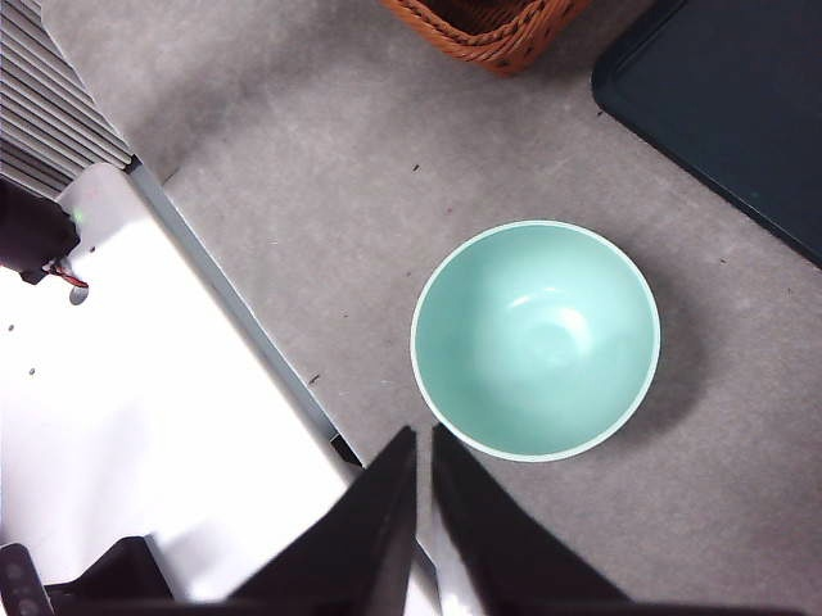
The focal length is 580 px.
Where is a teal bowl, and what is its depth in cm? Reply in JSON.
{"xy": [534, 327], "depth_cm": 32.9}
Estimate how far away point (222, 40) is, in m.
0.488
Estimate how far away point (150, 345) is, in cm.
41.3
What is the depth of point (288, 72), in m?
0.454
